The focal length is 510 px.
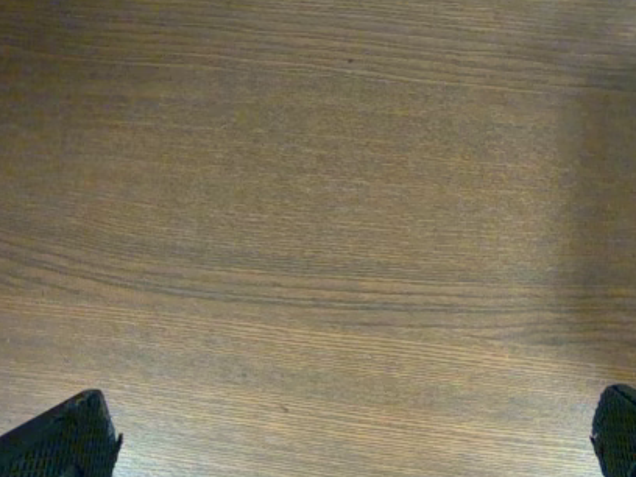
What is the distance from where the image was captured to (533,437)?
0.310m

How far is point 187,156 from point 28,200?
122mm

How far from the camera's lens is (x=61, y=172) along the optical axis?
15.14 inches

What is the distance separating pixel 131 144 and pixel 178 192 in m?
0.052

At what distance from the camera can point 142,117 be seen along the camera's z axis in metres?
0.381

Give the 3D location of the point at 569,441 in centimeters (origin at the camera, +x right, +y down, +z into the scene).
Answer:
(15.9, 12.9, 30.6)

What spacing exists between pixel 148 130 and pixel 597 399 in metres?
0.358

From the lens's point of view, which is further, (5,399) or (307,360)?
(5,399)

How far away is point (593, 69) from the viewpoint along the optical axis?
0.336 meters

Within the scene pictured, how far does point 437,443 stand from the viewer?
319mm

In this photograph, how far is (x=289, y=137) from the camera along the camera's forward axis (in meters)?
0.362

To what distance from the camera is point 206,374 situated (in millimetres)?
348

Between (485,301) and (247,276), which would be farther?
(247,276)

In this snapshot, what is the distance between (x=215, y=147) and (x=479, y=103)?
189 mm

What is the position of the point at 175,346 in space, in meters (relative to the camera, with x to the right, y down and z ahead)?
(-0.096, 0.074, 0.353)

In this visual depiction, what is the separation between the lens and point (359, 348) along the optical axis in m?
0.334

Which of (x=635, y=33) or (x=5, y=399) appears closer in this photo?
(x=635, y=33)

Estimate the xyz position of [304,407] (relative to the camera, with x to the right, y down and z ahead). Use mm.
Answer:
(-8, 111, 335)

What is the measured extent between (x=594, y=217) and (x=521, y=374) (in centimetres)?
11.5

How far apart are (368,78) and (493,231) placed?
13.9cm

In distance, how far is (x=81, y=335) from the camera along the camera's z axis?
0.365 m
